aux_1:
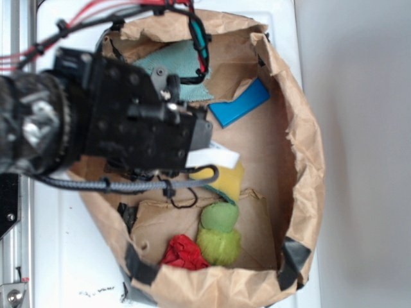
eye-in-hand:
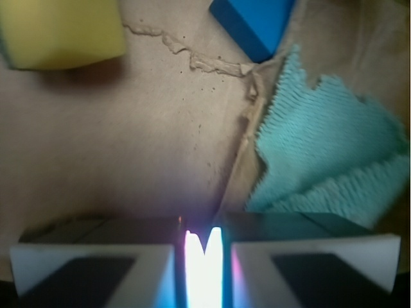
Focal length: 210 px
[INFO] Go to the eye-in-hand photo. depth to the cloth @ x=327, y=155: 98 millimetres
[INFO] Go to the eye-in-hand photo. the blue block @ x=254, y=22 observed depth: 75 millimetres
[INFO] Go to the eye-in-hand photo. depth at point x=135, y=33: 80 millimetres
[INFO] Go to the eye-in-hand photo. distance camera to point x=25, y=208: 75 millimetres
